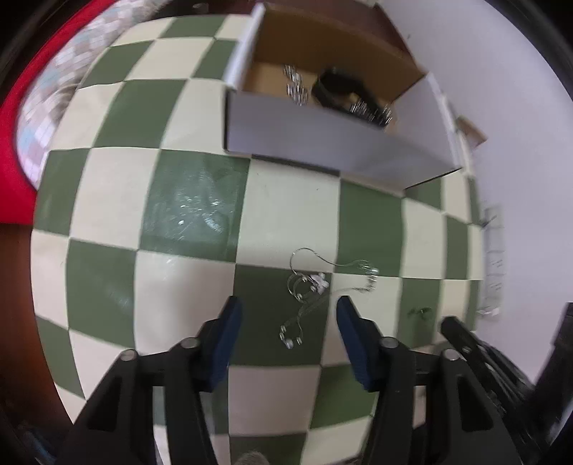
Question: What distance is the point at 229,151 from the camera at in centimeters? Digits only.
Answer: 15.1

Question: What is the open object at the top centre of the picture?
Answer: An open cardboard box

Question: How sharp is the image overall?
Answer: It is somewhat soft and slightly blurry, so fine details are hard to make out.

Question: please estimate depth for the white cardboard box at 322,142
(Unit: centimeters) Digits only.
Answer: 12.9

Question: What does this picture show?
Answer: A black gripper reaches over a green-and-cream checkered surface where a thin silvery chain lies near an open box holding a few small items.

